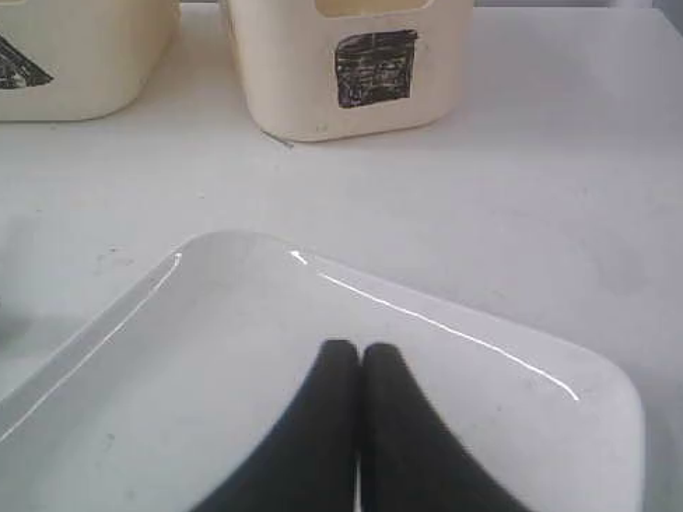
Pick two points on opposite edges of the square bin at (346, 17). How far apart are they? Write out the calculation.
True span ≈ 16.5 cm
Opposite edges: (227, 19), (469, 19)
Apparent span = 469 - 227 = 242 px
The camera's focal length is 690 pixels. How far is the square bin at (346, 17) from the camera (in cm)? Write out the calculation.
Distance from the camera = focal length · true span / apparent span = 690 · 16.5 / 242 = 47.0 cm
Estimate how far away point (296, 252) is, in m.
0.404
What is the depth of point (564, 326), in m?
0.358
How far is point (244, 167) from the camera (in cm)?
48.7
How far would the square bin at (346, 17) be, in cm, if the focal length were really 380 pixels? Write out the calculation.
Distance from the camera = focal length · true span / apparent span = 380 · 16.5 / 242 = 25.9 cm
